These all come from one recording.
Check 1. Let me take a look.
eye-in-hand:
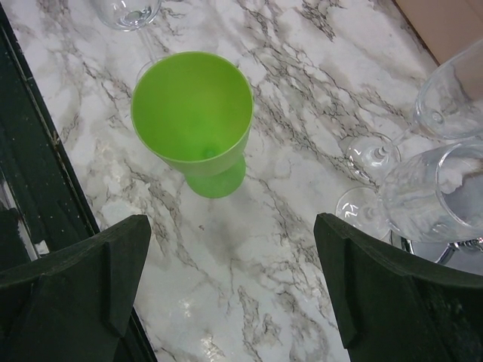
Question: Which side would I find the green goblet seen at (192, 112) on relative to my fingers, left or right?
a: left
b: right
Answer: a: left

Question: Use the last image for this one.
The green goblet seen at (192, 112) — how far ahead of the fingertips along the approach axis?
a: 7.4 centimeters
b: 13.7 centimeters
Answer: b: 13.7 centimeters

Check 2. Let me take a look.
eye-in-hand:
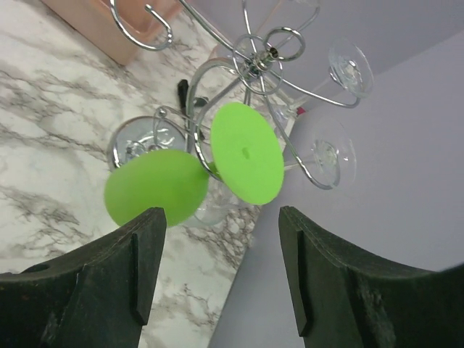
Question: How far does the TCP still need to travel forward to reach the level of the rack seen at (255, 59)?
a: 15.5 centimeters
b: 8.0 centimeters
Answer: a: 15.5 centimeters

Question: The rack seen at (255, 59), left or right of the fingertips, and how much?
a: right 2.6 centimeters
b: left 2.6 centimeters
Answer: a: right 2.6 centimeters

